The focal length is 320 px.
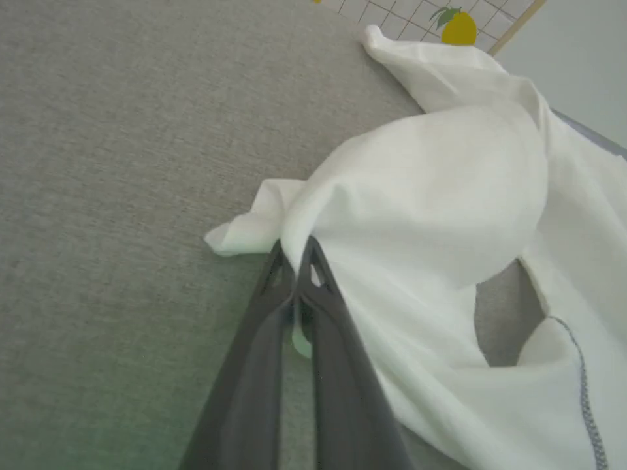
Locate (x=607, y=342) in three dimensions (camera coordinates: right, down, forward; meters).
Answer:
(0.164, 0.060, 0.187)

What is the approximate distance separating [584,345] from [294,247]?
0.18 m

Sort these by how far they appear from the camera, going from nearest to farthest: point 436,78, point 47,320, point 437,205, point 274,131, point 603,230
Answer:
point 47,320, point 437,205, point 274,131, point 603,230, point 436,78

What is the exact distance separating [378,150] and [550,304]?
0.443 feet

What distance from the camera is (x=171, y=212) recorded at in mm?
119

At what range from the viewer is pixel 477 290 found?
167mm

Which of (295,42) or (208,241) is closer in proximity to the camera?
(208,241)

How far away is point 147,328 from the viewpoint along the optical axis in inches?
3.98

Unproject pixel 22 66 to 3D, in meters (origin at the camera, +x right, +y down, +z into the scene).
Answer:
(-0.128, -0.074, 0.122)

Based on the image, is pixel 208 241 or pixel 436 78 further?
pixel 436 78

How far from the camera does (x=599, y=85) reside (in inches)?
37.25

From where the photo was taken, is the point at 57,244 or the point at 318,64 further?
the point at 318,64

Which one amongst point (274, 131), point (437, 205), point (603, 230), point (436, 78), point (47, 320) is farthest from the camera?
point (436, 78)

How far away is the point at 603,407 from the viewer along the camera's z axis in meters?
0.16

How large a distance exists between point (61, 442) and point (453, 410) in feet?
0.41

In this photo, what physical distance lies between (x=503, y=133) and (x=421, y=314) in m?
0.08

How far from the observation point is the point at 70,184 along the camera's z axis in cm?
10.9

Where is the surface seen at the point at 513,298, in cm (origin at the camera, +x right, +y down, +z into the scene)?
(10.5, 3.3, 17.7)

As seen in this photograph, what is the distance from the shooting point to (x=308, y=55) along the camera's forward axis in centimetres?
19.8

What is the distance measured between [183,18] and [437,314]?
0.668 feet

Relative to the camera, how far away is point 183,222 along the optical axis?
4.70 inches

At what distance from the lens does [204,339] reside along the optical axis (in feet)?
0.35

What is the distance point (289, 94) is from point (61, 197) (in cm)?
12.2
